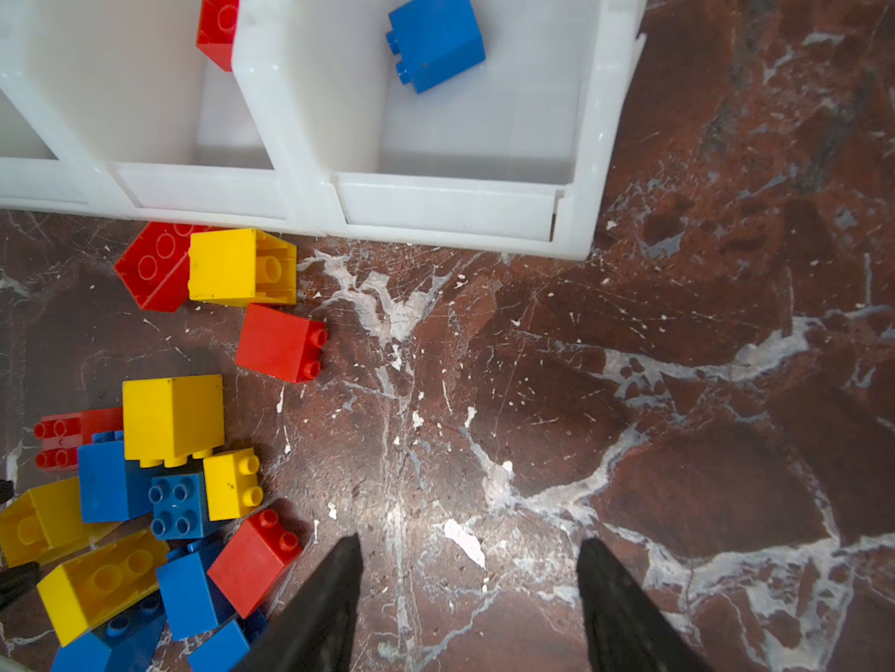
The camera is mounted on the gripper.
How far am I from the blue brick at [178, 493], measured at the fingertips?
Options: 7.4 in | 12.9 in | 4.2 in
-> 7.4 in
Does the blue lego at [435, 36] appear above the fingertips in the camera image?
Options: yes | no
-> yes
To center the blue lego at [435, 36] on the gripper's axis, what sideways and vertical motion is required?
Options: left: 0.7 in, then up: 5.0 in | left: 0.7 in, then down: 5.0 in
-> left: 0.7 in, then up: 5.0 in
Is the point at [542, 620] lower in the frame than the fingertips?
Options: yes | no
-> yes
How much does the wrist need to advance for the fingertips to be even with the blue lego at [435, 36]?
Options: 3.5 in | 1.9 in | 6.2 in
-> 6.2 in
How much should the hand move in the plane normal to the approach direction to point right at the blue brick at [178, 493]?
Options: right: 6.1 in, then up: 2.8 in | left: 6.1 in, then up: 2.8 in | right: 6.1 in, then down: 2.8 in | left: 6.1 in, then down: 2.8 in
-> left: 6.1 in, then down: 2.8 in
